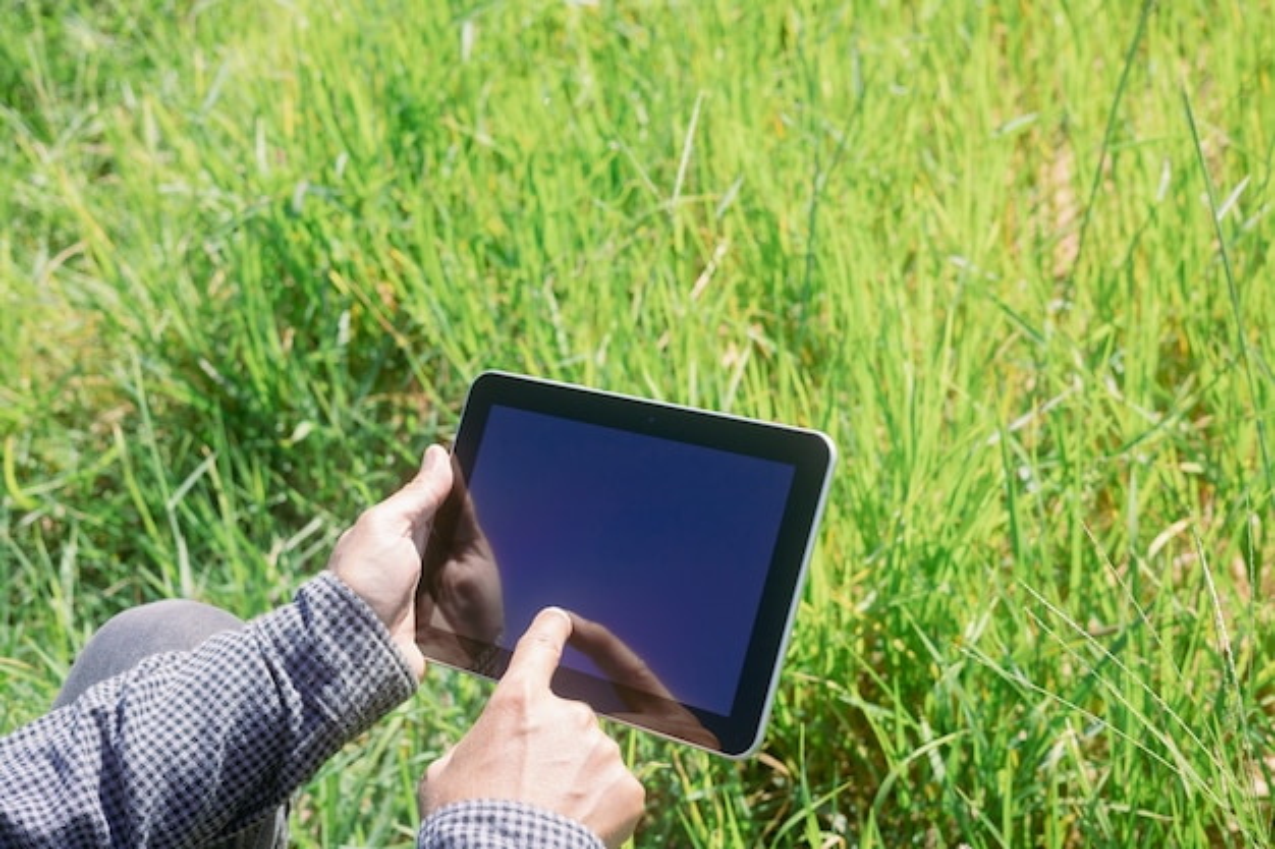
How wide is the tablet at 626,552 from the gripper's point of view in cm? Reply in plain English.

It measures about 20.0cm.

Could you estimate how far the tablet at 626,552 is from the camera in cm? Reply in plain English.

Maybe 119.3cm.

